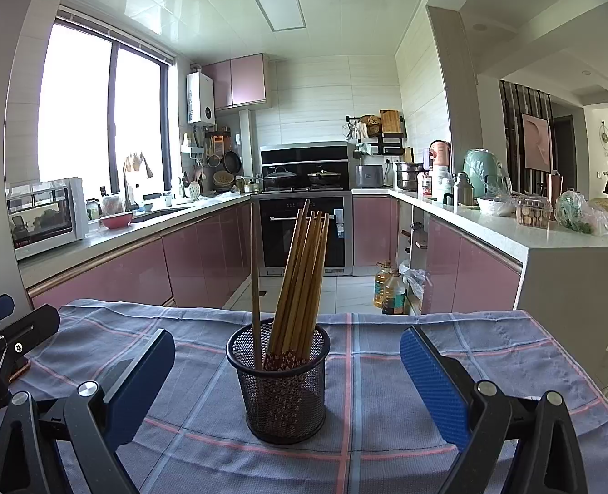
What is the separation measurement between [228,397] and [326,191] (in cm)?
219.5

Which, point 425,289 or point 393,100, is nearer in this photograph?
point 425,289

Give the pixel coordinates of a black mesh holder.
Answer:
(280, 382)

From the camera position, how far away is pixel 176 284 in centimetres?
126.7

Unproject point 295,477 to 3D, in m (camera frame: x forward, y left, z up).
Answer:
(0.173, 0.003, -0.190)

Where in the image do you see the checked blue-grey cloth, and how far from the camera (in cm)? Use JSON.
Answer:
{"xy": [375, 476], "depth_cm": 16.5}

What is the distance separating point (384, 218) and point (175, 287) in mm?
1788

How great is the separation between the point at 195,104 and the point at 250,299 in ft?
6.114

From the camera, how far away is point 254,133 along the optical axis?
2821mm

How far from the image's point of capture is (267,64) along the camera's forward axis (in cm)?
244.2

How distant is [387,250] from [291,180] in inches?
42.98

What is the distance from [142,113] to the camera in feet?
6.004

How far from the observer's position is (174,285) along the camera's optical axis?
4.061 feet

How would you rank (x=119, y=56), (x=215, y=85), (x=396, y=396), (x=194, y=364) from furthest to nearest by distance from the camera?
(x=215, y=85) → (x=119, y=56) → (x=194, y=364) → (x=396, y=396)

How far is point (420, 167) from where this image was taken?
6.312 ft

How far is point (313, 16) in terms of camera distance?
1676 millimetres

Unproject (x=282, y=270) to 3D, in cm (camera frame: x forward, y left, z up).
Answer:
(260.8, 19.9, -21.9)

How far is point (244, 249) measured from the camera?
2.392 metres

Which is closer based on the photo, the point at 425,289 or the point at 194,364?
the point at 194,364
